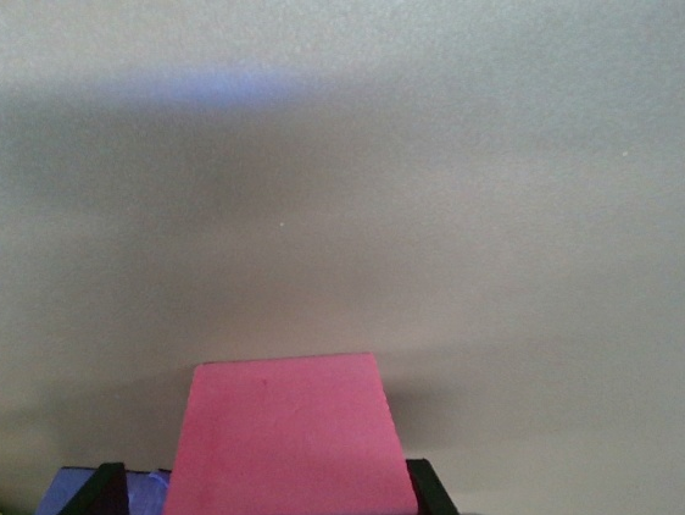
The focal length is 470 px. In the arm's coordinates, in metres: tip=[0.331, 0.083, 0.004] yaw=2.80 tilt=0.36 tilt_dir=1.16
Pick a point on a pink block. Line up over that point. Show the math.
Pink block: at (290, 491)
Going straight down, the gripper lands at: (268, 443)
Gap right in the picture: about 0.009 m
Gap up in the picture: about 0.034 m (measured parallel to the ground, though from here the point appears below the landing spot)
Picture right, in the arm's axes = (cos(yaw), sin(yaw)) = (cos(2.80), sin(2.80)) = (-0.942, 0.335)
Picture up, in the arm's axes = (-sin(yaw), cos(yaw)) = (-0.335, -0.942)
Move = gap right * picture right + gap up * picture up = 0.009 * (-0.942, 0.335) + 0.034 * (-0.335, -0.942) = (-0.020, -0.029) m
New position = tip + move = (0.331, 0.083) + (-0.020, -0.029) = (0.311, 0.054) m
Distance to move = sqrt((-0.020)^2 + (-0.029)^2) = 0.035 m
Lined up to begin with (within 0.02 m)? 0.035 >= 0.02, so no
